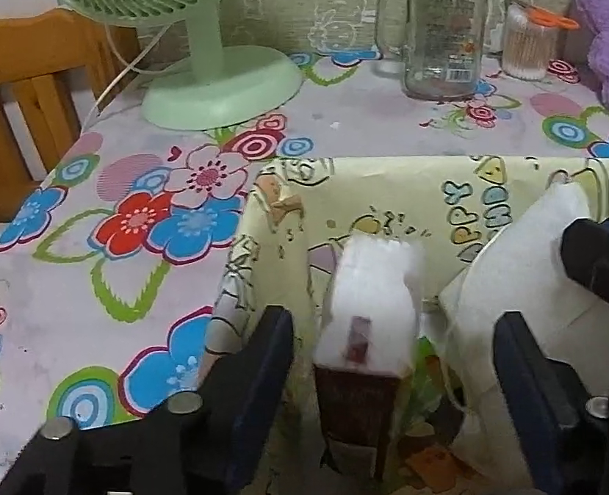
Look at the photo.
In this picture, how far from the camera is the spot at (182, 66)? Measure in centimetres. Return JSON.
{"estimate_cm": 46.1}
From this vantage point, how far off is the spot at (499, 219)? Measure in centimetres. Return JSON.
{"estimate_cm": 17.1}
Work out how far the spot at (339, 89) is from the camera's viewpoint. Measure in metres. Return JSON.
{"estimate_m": 0.434}
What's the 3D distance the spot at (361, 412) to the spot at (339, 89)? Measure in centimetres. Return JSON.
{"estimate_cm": 38.3}
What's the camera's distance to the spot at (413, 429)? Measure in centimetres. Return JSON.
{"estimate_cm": 15.5}
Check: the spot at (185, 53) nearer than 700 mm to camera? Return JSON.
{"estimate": true}
